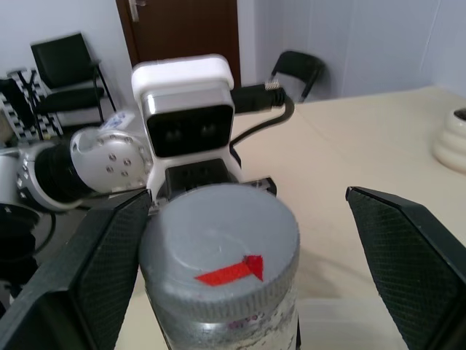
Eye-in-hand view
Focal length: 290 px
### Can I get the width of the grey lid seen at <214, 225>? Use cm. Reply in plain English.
Edge to edge, the grey lid seen at <214, 225> spans 4.5 centimetres.

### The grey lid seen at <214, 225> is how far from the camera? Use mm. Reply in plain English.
The grey lid seen at <214, 225> appears at a camera distance of 85 millimetres.

